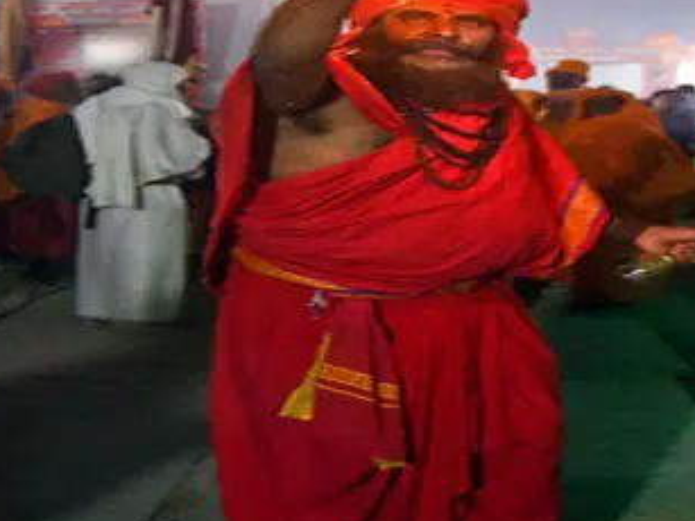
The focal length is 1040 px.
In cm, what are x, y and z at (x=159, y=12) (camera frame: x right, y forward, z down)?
(-175, 981, -233)

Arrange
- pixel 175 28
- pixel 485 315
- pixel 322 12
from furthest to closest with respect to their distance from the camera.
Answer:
1. pixel 175 28
2. pixel 485 315
3. pixel 322 12

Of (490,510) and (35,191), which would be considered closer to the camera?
(490,510)

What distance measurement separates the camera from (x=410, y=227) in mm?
2444

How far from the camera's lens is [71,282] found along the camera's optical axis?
8.72 m

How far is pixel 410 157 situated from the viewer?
2460 mm

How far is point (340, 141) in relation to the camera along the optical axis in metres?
2.54

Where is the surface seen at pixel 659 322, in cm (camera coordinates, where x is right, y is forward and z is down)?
(211, 687, 42)

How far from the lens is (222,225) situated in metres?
2.64

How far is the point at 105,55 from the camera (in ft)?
45.7

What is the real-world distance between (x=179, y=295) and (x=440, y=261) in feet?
15.5

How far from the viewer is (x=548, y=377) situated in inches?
106

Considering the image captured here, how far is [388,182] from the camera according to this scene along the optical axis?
8.03 feet

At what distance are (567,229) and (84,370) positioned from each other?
3.79 m

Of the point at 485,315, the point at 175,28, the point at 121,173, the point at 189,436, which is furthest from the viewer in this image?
the point at 175,28

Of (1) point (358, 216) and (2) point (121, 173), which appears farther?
(2) point (121, 173)

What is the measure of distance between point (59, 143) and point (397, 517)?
18.3 ft

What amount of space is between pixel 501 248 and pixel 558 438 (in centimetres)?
54

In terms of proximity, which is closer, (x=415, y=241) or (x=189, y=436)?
(x=415, y=241)

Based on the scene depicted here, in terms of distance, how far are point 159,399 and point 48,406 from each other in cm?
51

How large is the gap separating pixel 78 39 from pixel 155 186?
7722 millimetres

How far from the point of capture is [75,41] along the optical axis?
551 inches

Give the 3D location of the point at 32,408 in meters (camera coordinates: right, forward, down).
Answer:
(-1.47, 5.03, 0.69)
